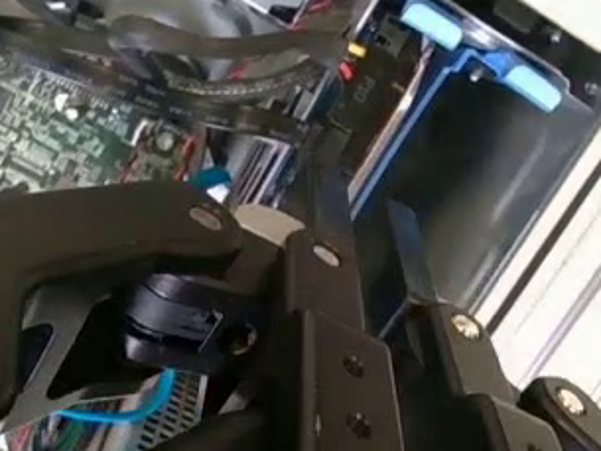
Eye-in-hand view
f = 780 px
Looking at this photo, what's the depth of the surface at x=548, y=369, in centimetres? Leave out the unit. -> 40.2
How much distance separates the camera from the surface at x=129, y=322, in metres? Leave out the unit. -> 0.106
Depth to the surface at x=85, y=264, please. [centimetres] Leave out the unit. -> 9.2
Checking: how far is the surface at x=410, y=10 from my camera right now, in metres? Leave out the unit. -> 0.202
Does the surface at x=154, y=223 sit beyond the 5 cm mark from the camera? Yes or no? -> yes
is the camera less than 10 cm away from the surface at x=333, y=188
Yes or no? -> no
